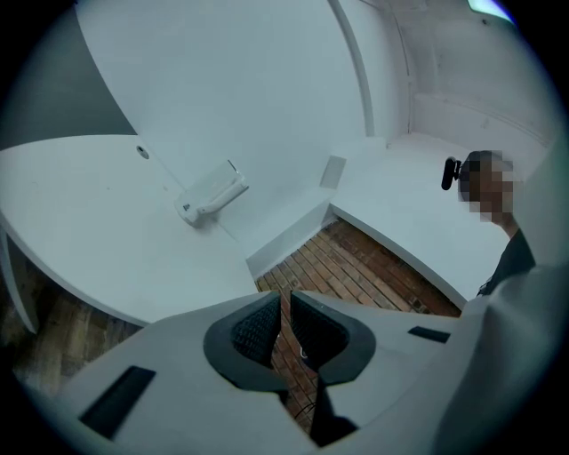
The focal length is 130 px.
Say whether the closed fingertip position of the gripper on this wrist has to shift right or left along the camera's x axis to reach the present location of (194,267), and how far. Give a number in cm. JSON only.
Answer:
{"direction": "left", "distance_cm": 23.9}

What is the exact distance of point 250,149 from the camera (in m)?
0.567

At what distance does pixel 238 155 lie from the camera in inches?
21.89

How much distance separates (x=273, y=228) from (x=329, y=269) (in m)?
0.398

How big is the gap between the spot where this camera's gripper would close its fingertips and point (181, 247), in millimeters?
334

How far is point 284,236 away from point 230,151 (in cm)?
52.7

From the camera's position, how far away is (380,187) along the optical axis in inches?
28.97

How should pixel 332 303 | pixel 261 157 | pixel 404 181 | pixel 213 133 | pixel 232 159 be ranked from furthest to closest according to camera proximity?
pixel 404 181 → pixel 261 157 → pixel 232 159 → pixel 213 133 → pixel 332 303

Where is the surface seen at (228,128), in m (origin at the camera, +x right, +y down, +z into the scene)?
(-0.233, -0.416, 0.472)

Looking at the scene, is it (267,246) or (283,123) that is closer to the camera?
(283,123)

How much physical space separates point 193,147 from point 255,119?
0.966ft

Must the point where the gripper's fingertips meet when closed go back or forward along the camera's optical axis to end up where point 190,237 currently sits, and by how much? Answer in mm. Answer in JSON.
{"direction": "forward", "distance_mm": 255}

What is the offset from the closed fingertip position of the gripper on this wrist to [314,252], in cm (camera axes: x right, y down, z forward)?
(17.9, 11.1, 69.5)

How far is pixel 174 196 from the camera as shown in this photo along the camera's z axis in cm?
39.7

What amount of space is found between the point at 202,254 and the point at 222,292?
132 millimetres

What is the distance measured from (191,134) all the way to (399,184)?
1.161 m

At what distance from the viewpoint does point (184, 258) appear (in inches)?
11.29

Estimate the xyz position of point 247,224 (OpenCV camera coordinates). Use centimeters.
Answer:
(-21.4, -1.1, 77.3)

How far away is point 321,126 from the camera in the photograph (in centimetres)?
66.9

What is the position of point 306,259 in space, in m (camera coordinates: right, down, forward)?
(0.136, 0.206, 0.795)

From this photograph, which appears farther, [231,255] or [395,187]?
[395,187]

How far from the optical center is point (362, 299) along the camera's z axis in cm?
54.5

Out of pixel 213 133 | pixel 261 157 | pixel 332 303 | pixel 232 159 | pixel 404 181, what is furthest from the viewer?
pixel 404 181

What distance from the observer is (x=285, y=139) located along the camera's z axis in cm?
62.2

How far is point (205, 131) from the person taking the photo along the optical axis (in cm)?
43.4

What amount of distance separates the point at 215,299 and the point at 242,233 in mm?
518

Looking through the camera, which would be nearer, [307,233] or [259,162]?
[259,162]
